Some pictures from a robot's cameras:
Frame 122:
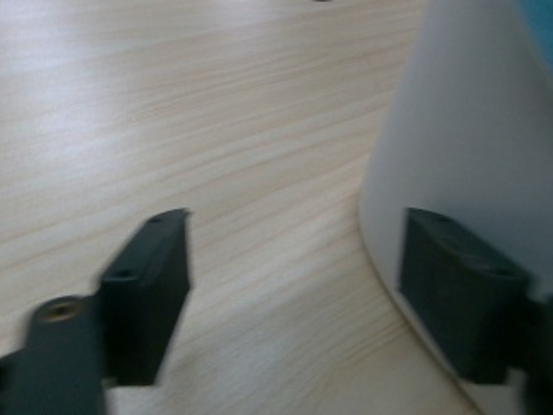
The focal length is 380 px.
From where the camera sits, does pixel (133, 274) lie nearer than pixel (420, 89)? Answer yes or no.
Yes
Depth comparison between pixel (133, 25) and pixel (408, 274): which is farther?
pixel (133, 25)
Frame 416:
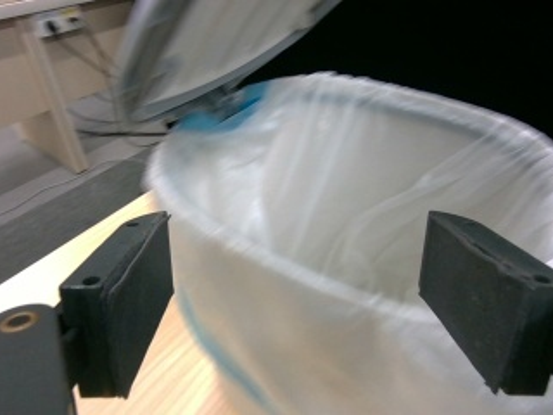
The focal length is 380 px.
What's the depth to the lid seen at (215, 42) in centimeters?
19.4
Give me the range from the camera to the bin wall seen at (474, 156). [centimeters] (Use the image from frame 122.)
8.6
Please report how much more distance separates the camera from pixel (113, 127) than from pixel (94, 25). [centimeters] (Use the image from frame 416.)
45.5
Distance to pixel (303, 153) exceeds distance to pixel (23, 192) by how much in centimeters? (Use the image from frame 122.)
3.9
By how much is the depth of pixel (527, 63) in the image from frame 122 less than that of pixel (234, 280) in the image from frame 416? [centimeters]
9.6
